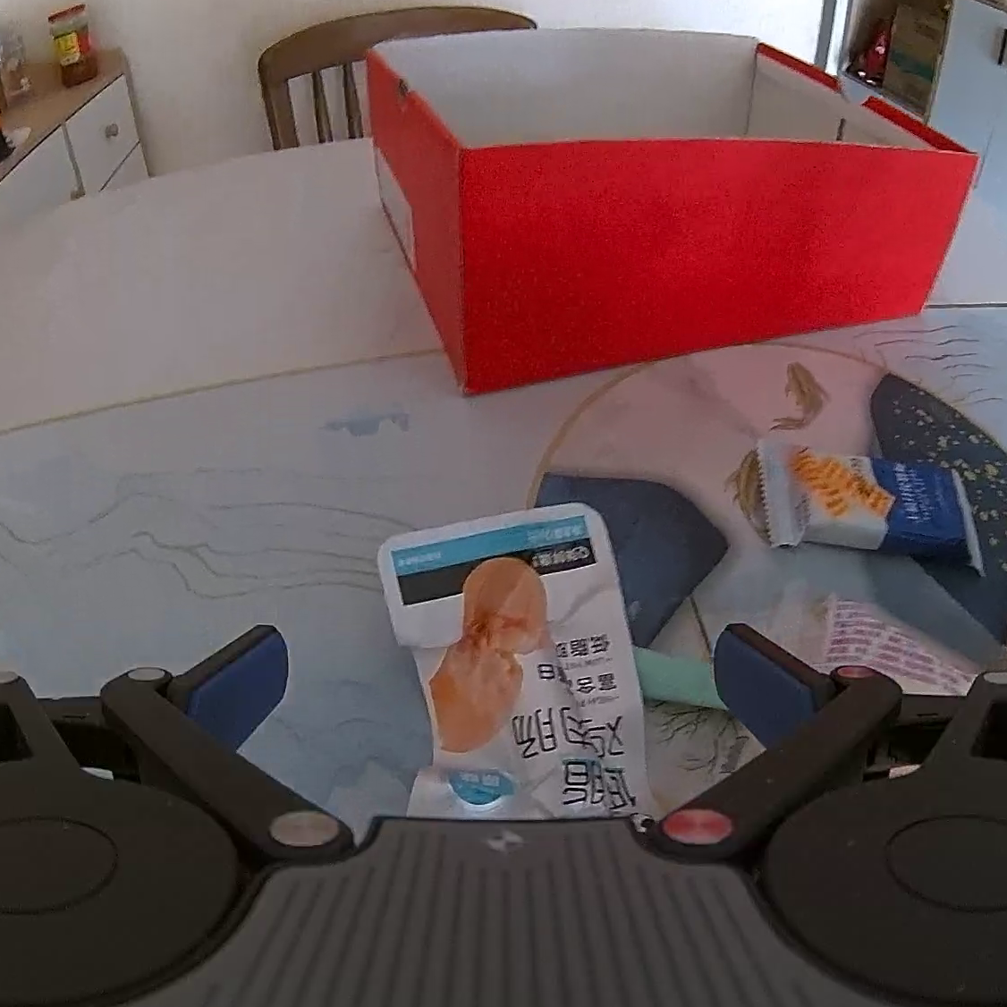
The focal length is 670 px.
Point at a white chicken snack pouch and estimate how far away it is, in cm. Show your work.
Position in the image: (506, 608)
Endpoints: (421, 682), (632, 657)
Span in pixels = sqrt((632 - 421)^2 + (682 - 657)^2) = 212 px
Actual span: about 6.1 cm
Distance = focal length * actual span / span in pixels = 670 * 6.1 / 212 = 19.3 cm
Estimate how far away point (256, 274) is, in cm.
35.3
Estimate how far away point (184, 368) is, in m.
0.297
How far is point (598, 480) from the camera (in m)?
0.248
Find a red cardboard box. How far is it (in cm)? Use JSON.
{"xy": [590, 196], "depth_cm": 22.0}
